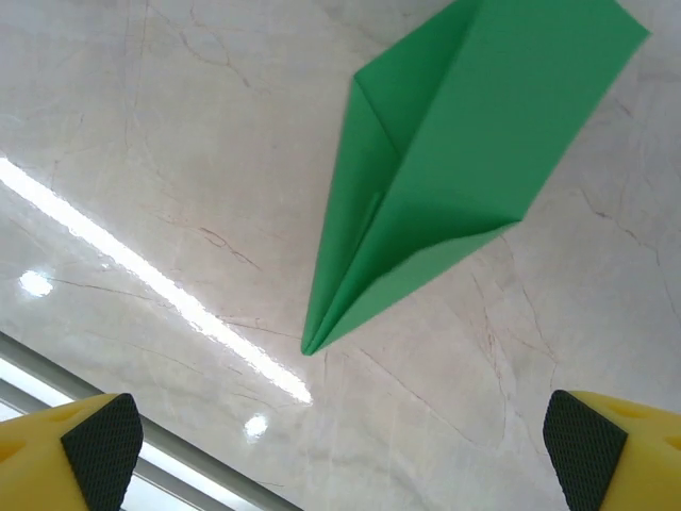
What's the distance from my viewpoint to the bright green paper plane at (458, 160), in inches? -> 7.3 in
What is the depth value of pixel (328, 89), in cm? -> 18.6 cm
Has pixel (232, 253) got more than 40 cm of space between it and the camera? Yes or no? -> no
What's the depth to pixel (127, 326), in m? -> 0.194 m
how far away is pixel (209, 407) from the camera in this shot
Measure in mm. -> 212 mm
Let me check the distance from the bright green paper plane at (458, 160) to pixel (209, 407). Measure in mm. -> 170 mm
